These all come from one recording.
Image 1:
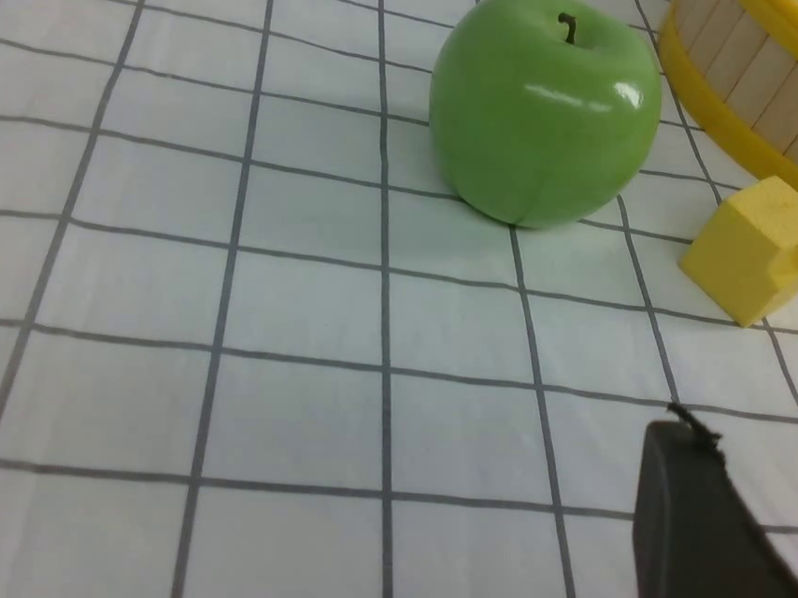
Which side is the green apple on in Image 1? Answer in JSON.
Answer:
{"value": "right"}
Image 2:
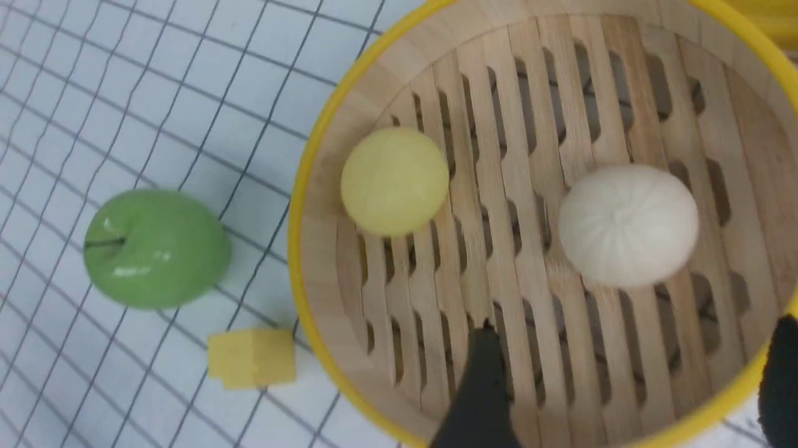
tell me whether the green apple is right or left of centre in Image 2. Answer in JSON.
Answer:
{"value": "left"}
